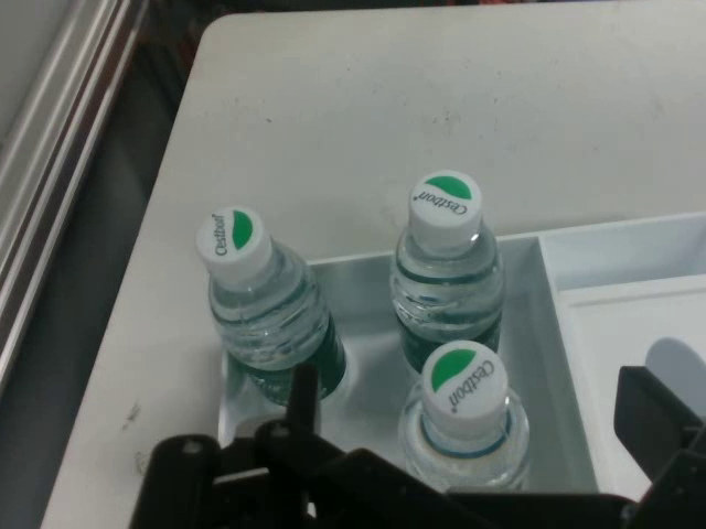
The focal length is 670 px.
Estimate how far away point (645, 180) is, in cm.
50.2
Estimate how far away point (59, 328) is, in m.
0.76
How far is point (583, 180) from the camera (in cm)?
51.1
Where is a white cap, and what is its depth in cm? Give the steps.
Position in the image: (234, 243)
Edges: (216, 211), (251, 276)
Span in pixels = √((251 - 216)² + (276 - 211)²) = 74 px
True span ≈ 3.4 cm
Distance = focal length × true span / span in pixels = 670 × 3.4 / 74 = 30.8 cm
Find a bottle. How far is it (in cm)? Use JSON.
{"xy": [464, 427], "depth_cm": 24.6}
